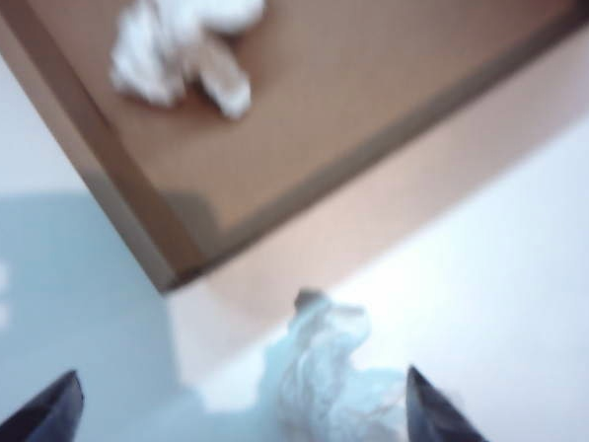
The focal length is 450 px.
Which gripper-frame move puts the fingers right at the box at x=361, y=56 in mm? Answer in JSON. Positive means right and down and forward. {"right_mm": 38, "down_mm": -45, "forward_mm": 120}
